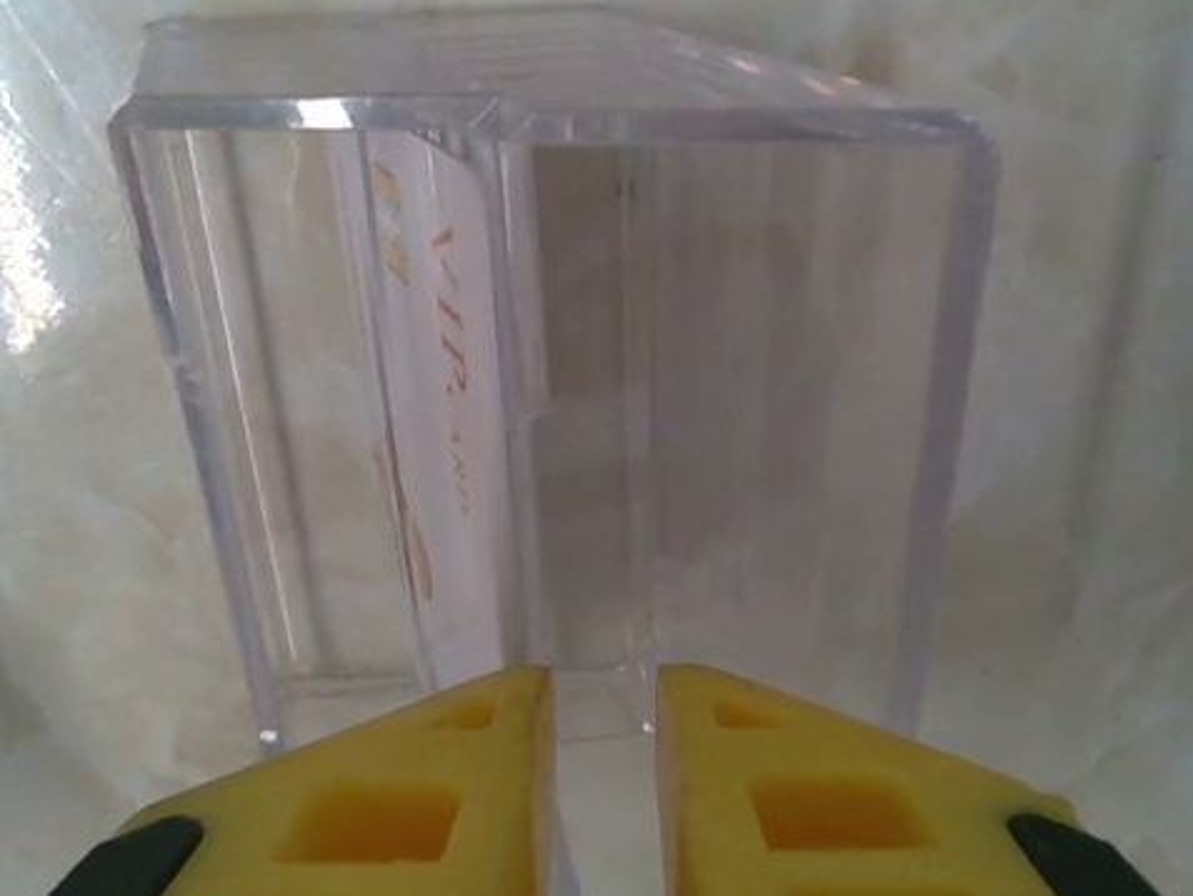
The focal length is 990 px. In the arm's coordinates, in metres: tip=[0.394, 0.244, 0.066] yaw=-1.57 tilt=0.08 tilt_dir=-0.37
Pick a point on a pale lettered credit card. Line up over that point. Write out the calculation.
Pale lettered credit card: at (438, 409)
Going straight down, the gripper lands at: (592, 441)
Offset right in the image ~ -0.022 m
Offset up in the image ~ 0.006 m
Image right, in the arm's axes = (cos(yaw), sin(yaw)) = (cos(-1.57), sin(-1.57)) = (0.001, -1.000)
Image up, in the arm's axes = (-sin(yaw), cos(yaw)) = (1.000, 0.001)
Move = offset right * image right + offset up * image up = -0.022 * (0.001, -1.000) + 0.006 * (1.000, 0.001) = (0.006, 0.022) m
New position = tip + move = (0.394, 0.244) + (0.006, 0.022) = (0.400, 0.266) m
Distance to move = sqrt(0.006**2 + 0.022**2) = 0.023 m
Already lined up (within 0.02 m)? 0.023 >= 0.02, so no
